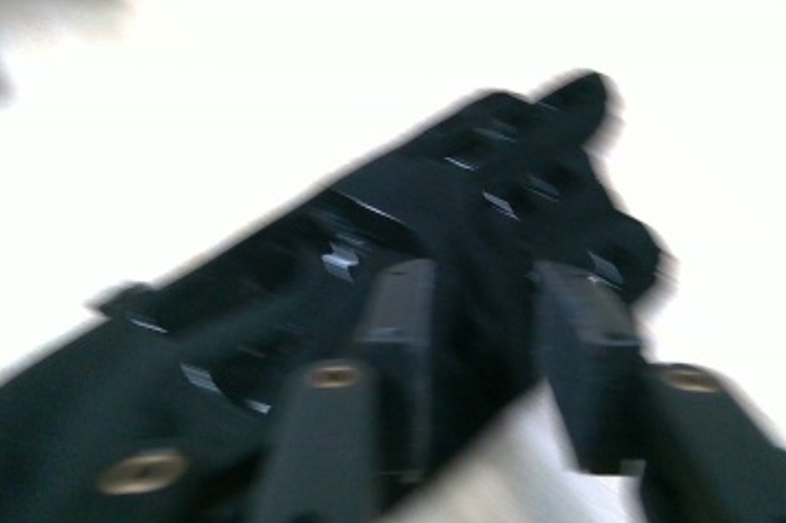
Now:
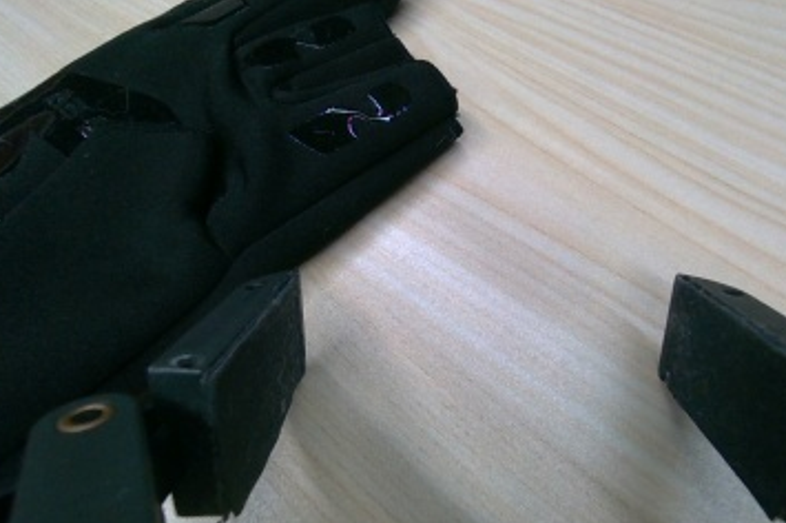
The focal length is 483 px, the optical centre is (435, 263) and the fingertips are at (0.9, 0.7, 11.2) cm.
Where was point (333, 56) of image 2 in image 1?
[564, 210]
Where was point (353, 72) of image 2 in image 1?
[582, 226]
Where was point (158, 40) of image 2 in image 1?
[413, 172]
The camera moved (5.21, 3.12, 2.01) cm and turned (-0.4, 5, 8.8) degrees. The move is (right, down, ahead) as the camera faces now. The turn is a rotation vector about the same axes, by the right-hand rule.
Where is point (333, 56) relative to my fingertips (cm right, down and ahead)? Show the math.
In image 1: (564, 210)
Lens distortion: small
With the camera's turn undone = (564, 210) rotated by (0.4, -5, -8.8) degrees = (510, 192)
Shift in x = 510 − 333 = 177 px
Pixels from centre = 510 − 435 = 75 px
Depth = (focal length × move right − pixels from centre × move ahead) / shift = (483 × 5.21 − 75 × 2.01) / 177 = (2516.43 − 150.75) / 177 = 2365.68 / 177 = 13.4 cm
Right of the camera = (x − centre x) × depth / focal length = (333 − 435) × 13.4 / 483 = -2.8 cm
Down from the camera = (y − centre y) × depth / focal length = (56 − 263) × 13.4 / 483 = -5.7 cm
Offset = (right, down, depth) − fingertips = (-2.8, -5.7, 13.4) − (0.9, 0.7, 11.2) = (-3.7, -6.4, 2.2) cm
If I closed now, would that point be between the fingertips? no
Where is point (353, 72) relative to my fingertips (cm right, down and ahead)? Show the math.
In image 1: (582, 226)
Lens distortion: small
With the camera's turn undone = (582, 226) rotated by (0.4, -5, -8.8) degrees = (530, 205)
Shift in x = 530 − 353 = 177 px
Pixels from centre = 530 − 435 = 95 px
Depth = (focal length × move right − pixels from centre × move ahead) / shift = (483 × 5.21 − 95 × 2.01) / 177 = (2516.43 − 190.95) / 177 = 2325.48 / 177 = 13.1 cm
Right of the camera = (x − centre x) × depth / focal length = (353 − 435) × 13.1 / 483 = -2.2 cm
Down from the camera = (y − centre y) × depth / focal length = (72 − 263) × 13.1 / 483 = -5.2 cm
Offset = (right, down, depth) − fingertips = (-2.2, -5.2, 13.1) − (0.9, 0.7, 11.2) = (-3.1, -5.9, 1.9) cm
If I closed now, would that point be between the fingertips? no
